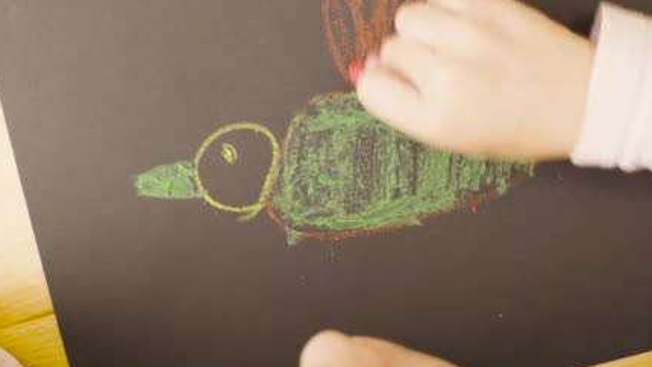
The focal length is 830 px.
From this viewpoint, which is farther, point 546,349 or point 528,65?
point 546,349

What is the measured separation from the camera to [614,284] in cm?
46

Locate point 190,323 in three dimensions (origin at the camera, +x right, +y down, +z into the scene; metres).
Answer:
(-0.08, 0.08, 0.46)

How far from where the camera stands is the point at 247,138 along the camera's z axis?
459mm

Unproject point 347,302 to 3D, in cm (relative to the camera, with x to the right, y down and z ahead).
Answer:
(1, 7, 46)

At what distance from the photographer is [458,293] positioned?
46cm

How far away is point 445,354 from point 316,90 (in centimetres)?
16

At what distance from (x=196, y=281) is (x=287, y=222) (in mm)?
60

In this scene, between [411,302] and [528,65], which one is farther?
[411,302]

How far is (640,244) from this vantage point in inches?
18.3

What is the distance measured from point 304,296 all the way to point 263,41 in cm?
14

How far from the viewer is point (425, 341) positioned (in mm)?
463

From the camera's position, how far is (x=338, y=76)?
18.0 inches

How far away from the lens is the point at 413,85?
0.40m

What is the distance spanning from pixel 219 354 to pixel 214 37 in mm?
176

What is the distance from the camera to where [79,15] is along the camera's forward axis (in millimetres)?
457

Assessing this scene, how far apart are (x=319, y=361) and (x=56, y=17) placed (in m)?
0.25

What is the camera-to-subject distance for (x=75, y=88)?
1.51ft

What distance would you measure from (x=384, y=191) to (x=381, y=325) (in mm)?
74

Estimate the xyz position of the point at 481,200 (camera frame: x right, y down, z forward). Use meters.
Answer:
(0.09, 0.01, 0.46)
